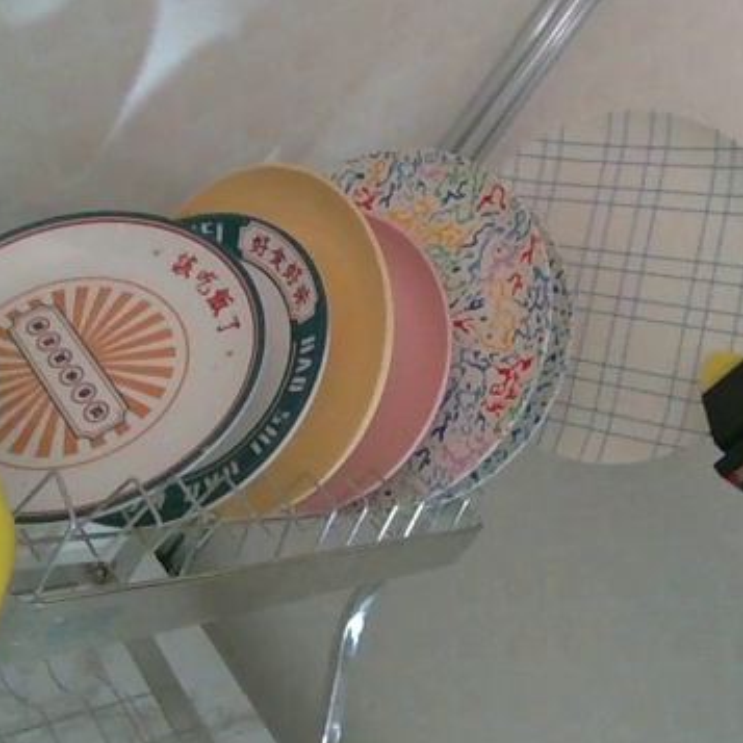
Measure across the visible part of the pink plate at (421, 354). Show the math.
Real size ≈ 15.1 cm
Edge pixels: (362, 496), (418, 249)
Apparent size = √((418 - 362)² + (496 - 249)²) = 253 px
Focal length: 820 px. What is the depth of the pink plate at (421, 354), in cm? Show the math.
Depth = focal length · real size / apparent size = 820 · 15.1 / 253 = 48.9 cm
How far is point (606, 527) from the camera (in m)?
0.714
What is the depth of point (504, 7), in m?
0.764
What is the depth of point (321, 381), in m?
0.417
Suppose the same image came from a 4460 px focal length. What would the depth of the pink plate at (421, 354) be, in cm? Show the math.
Depth = focal length · real size / apparent size = 4460 · 15.1 / 253 = 266.2 cm
